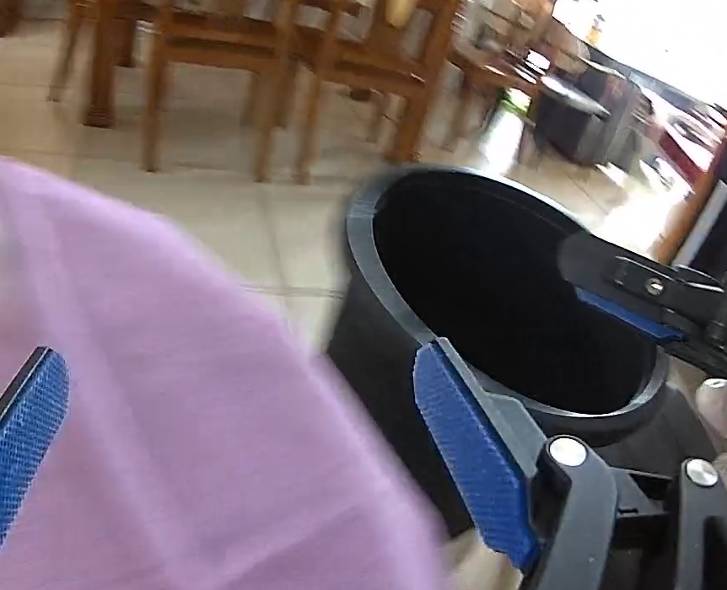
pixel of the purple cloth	(127, 496)
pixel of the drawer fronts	not in this picture
